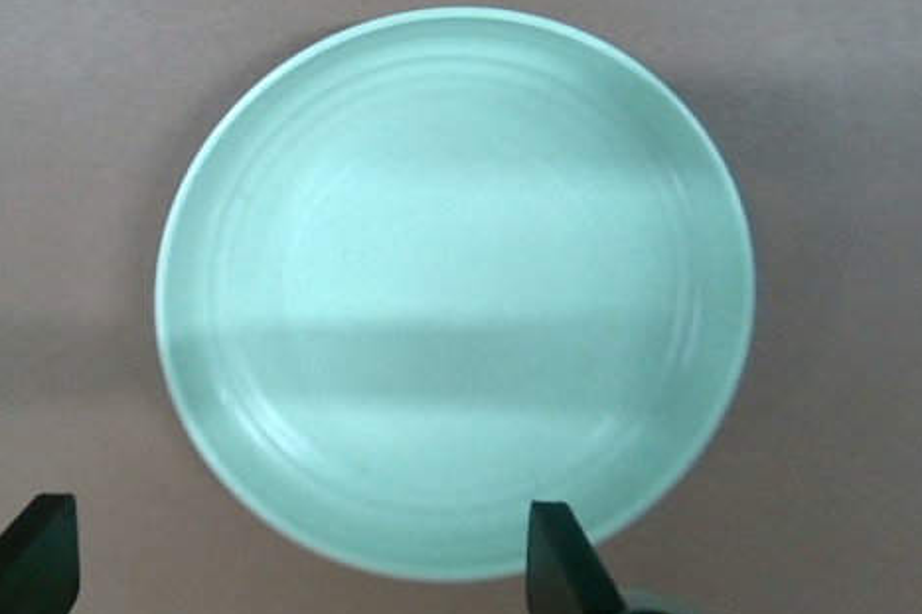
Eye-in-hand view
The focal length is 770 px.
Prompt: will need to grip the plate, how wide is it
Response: Around 7.8 in across.

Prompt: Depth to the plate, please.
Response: 10.9 in or so.

